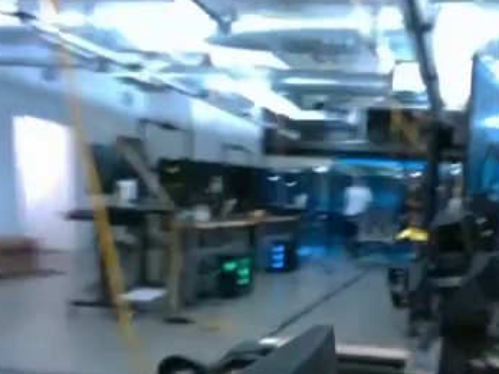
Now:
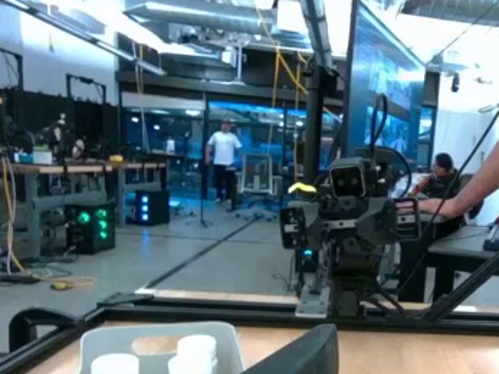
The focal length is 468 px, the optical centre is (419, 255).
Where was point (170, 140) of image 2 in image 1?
[302, 195]
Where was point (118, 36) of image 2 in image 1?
[263, 110]
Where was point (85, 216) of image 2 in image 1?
[229, 265]
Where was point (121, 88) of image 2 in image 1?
[264, 153]
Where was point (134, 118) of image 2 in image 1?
[272, 178]
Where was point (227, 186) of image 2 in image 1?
[350, 235]
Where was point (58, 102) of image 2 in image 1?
[216, 168]
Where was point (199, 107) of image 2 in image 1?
[326, 164]
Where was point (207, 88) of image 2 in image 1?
[335, 147]
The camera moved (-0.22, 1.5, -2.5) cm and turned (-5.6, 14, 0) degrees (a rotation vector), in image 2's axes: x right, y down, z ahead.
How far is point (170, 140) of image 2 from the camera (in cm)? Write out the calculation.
Match in image 1: (302, 195)
Lens distortion: small
Without the rotation = (302, 195) rotated by (5.6, -14, 0) degrees = (166, 139)
Disparity in x = 166 - 170 = -4 px, too small to triangulate
Depth by eye ≈ 519.2 cm
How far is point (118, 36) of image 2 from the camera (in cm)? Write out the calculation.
Match in image 1: (263, 110)
Lens distortion: small
Without the rotation = (263, 110) rotated by (5.6, -14, 0) degrees = (112, 36)
Disparity in x = 112 - 118 = -6 px, too small to triangulate
Depth by eye ≈ 500.1 cm
